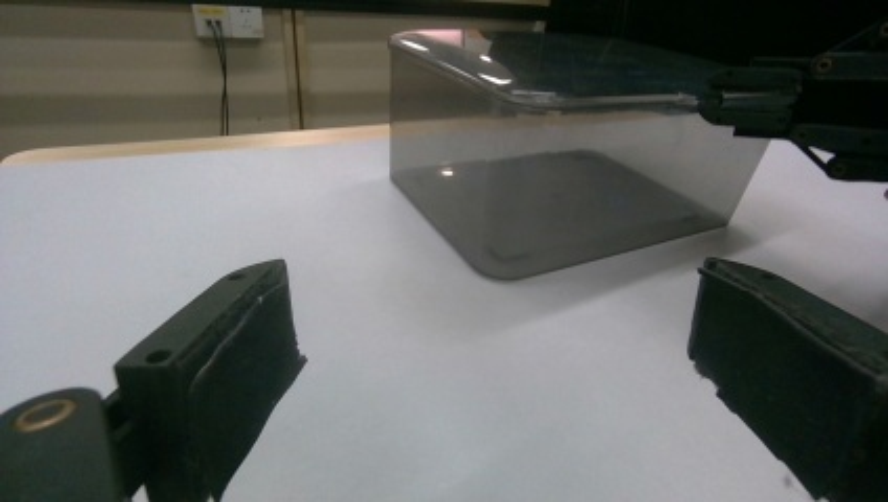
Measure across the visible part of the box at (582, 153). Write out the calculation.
Real size ~ 25.1 cm
Edge pixels: (392, 153), (761, 153)
Size in pixels = 761 - 392 = 369 px
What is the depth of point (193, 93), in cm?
127.6
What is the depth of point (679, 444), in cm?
17.8
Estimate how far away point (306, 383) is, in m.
0.187
